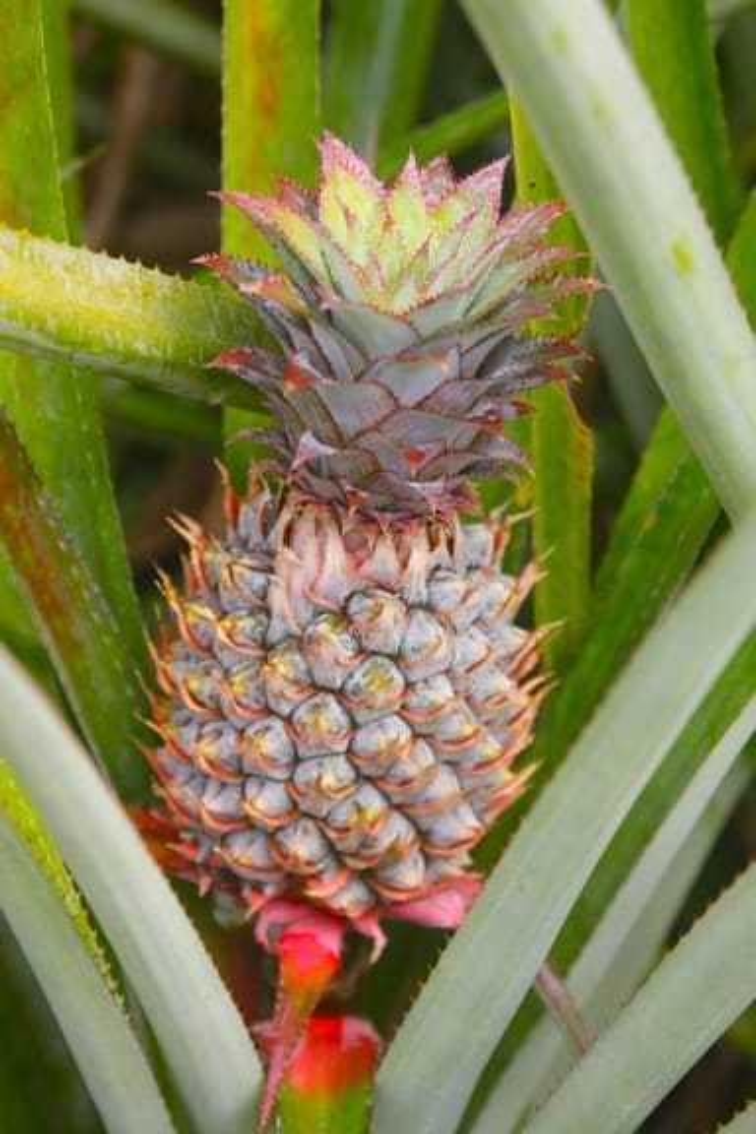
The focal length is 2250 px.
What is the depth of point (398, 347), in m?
0.688
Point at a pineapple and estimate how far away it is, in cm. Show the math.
Pixel: (363, 556)
Opposite edges: (310, 904), (428, 166)
Span in pixels = sqrt((428 - 310)**2 + (904 - 166)**2) = 747 px
Real span ~ 23.9 cm
Distance = focal length * real span / span in pixels = 2250 * 23.9 / 747 = 72.0 cm
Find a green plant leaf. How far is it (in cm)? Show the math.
Pixel: (556, 443)
Opposite edges: (516, 105), (564, 668)
Span in pixels = sqrt((564 - 516)**2 + (668 - 105)**2) = 565 px
Real span ~ 19.6 cm
Distance = focal length * real span / span in pixels = 2250 * 19.6 / 565 = 78.1 cm
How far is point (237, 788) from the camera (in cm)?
74.1
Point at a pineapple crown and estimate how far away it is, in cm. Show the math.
Pixel: (396, 331)
Opposite edges: (380, 520), (412, 158)
Span in pixels = sqrt((412 - 380)**2 + (520 - 158)**2) = 363 px
Real span ~ 11.2 cm
Distance = focal length * real span / span in pixels = 2250 * 11.2 / 363 = 69.4 cm
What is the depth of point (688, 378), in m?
0.604
